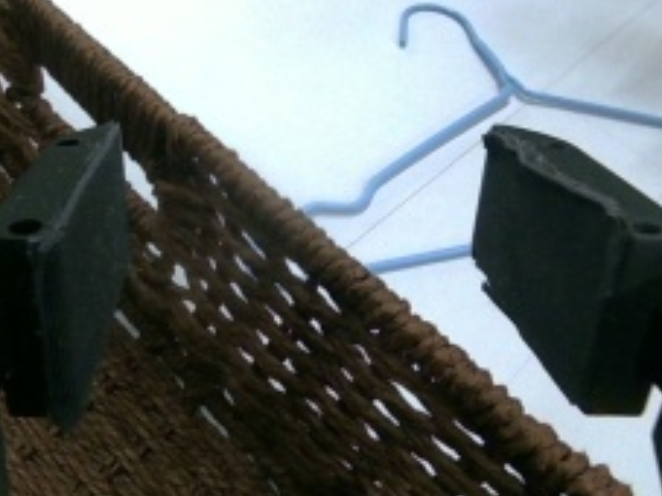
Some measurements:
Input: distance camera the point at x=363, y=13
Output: Roughly 42.6 cm.
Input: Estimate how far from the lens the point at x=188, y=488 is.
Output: The camera is 21.8 cm from the point at x=188, y=488.
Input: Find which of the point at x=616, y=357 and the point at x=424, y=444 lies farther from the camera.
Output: The point at x=424, y=444, by depth.
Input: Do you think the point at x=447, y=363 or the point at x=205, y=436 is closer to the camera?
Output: The point at x=447, y=363 is in front.
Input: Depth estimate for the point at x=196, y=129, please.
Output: Its depth is about 17.1 cm.
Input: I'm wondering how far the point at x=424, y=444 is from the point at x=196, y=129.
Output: Around 10.0 cm, point to point.
